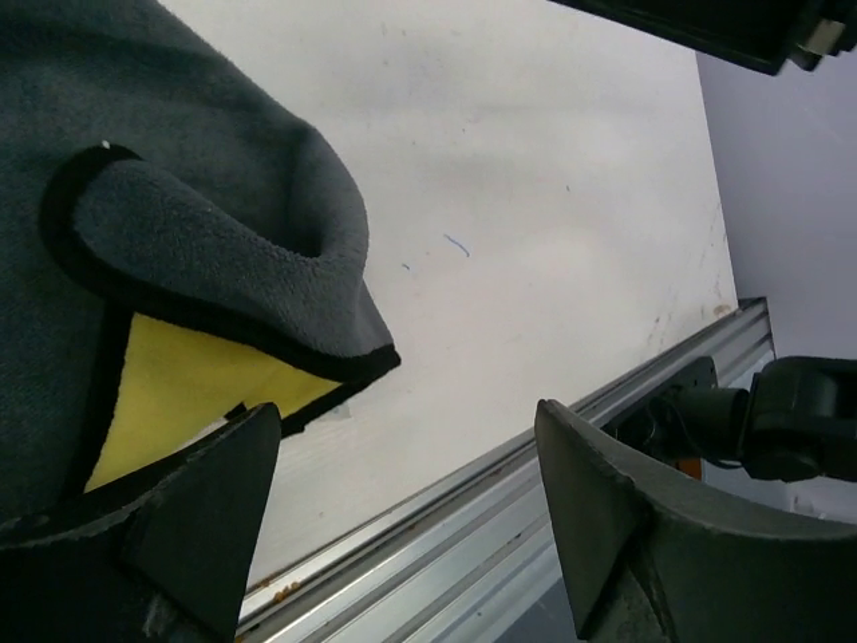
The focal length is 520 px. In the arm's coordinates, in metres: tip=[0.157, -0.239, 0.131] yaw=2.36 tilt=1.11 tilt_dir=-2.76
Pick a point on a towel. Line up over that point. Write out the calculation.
Towel: at (185, 231)
Spot straight below the gripper: (255, 402)
Gap right in the image ≈ -0.051 m
Gap up in the image ≈ 0.053 m
Image right, in the arm's axes = (cos(yaw), sin(yaw)) = (cos(2.36), sin(2.36)) = (-0.710, 0.704)
Image up, in the arm's axes = (-sin(yaw), cos(yaw)) = (-0.704, -0.710)
Move = gap right · image right + gap up · image up = -0.051 · (-0.710, 0.704) + 0.053 · (-0.704, -0.710) = (-0.001, -0.074) m
Goal = tip + move = (0.157, -0.239) + (-0.001, -0.074) = (0.156, -0.313) m
Length of the move = √((-0.001)² + (-0.074)²) = 0.074 m
Lined up before the move (within 0.02 m)? 0.074 ≥ 0.02, so no
